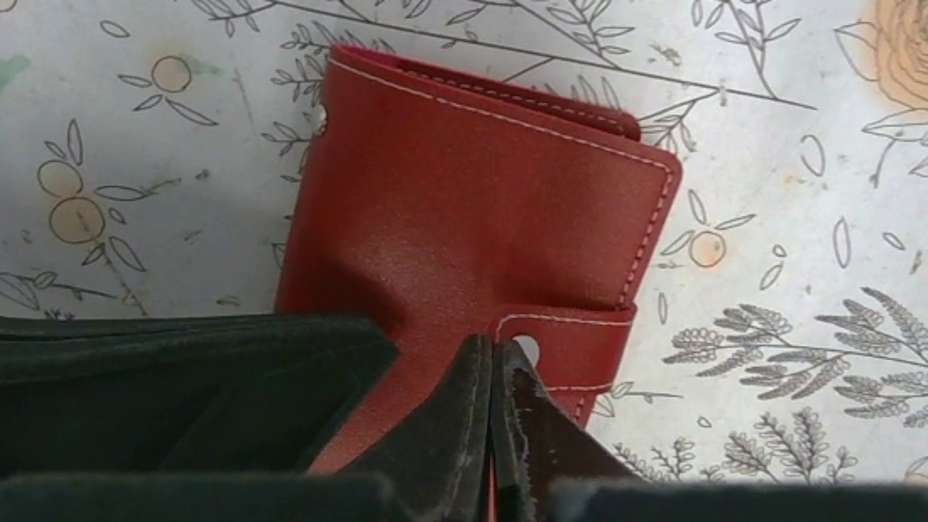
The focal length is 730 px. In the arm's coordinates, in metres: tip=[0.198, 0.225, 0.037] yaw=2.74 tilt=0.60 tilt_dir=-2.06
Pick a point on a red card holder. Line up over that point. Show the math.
Red card holder: at (487, 190)
Going straight down, the gripper lands at: (489, 324)
Error right in the image ≈ 0.000 m
Error up in the image ≈ 0.031 m
Image right, in the arm's axes = (cos(yaw), sin(yaw)) = (cos(2.74), sin(2.74)) = (-0.920, 0.391)
Image up, in the arm's axes = (-sin(yaw), cos(yaw)) = (-0.391, -0.920)
Move = error right · image right + error up · image up = 0.000 · (-0.920, 0.391) + 0.031 · (-0.391, -0.920) = (-0.012, -0.029) m
Goal = tip + move = (0.198, 0.225) + (-0.012, -0.029) = (0.186, 0.196) m
Length of the move = √((-0.012)² + (-0.029)²) = 0.031 m
Lined up before moving (within 0.02 m)? 0.031 ≥ 0.02, so no
